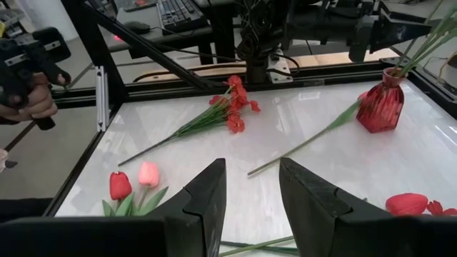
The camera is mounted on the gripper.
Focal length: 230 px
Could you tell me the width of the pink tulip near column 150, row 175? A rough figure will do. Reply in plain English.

Maybe 3 centimetres.

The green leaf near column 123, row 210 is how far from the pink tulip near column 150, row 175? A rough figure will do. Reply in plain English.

~7 centimetres

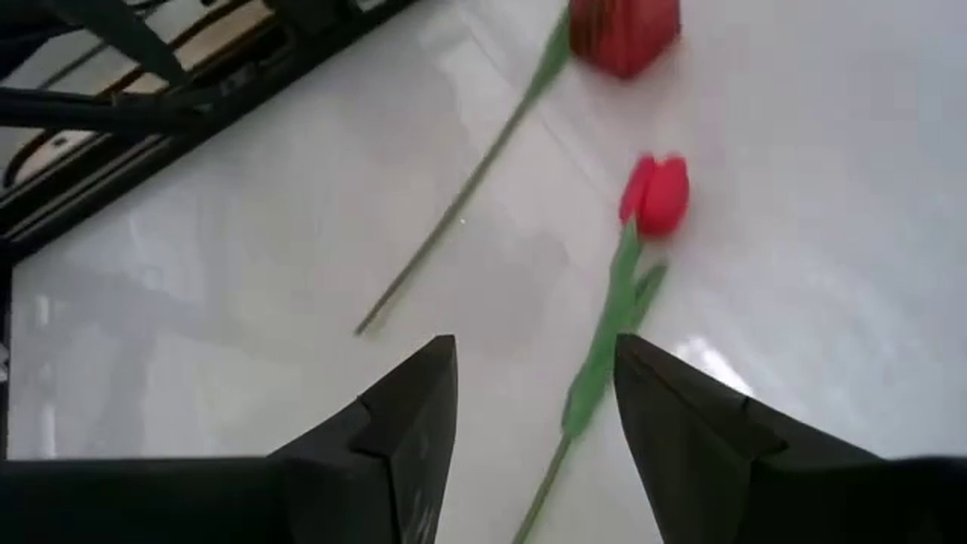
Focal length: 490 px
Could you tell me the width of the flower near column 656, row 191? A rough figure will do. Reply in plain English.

Maybe 3 centimetres.

